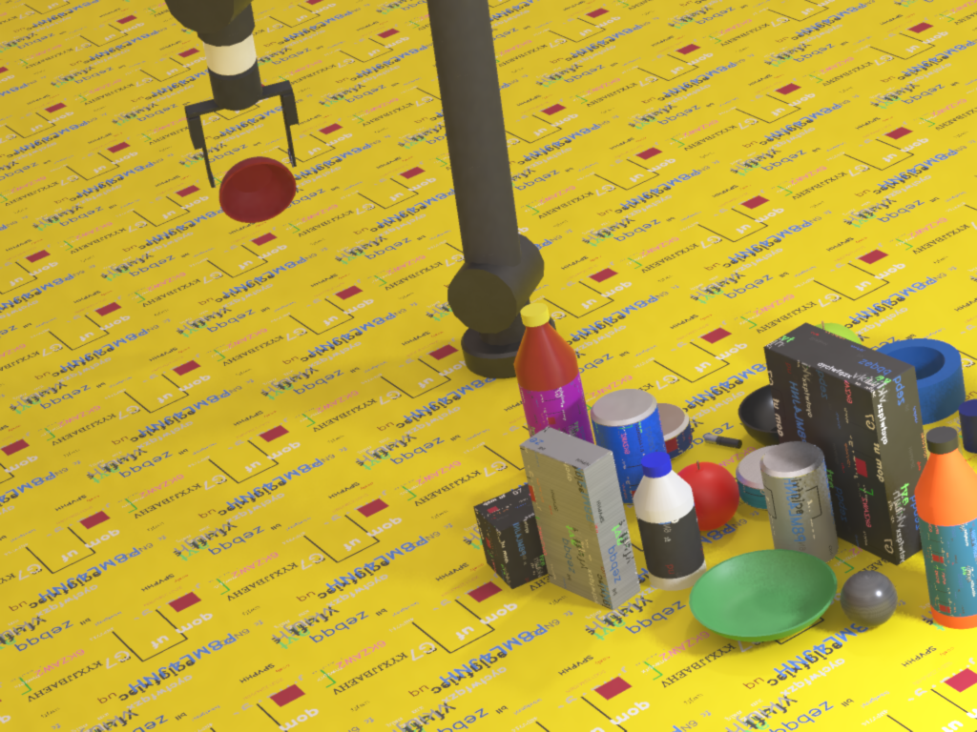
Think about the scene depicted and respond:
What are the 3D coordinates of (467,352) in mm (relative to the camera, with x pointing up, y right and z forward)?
(17, -26, 3263)

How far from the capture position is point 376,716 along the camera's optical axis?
270.5 cm

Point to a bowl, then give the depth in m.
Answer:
[763, 595], 2.747 m

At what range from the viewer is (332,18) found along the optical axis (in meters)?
4.406

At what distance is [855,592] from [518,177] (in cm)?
123.9

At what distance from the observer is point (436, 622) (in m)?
2.828

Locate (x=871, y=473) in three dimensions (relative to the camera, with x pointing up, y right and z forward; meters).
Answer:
(-0.109, 0.387, 2.713)

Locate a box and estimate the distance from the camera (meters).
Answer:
(855, 433), 2.705 meters

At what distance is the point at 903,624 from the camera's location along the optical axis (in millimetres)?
2664

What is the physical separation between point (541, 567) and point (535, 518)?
0.060 m

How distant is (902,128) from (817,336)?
0.942m

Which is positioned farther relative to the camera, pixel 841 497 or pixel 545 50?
pixel 545 50

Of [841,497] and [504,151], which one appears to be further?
[504,151]

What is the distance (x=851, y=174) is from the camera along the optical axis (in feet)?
11.620

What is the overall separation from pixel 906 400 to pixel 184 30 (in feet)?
6.954

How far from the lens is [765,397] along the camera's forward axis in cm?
303.0

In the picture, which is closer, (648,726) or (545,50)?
(648,726)

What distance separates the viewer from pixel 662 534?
275.9cm

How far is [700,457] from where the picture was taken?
3.009 meters
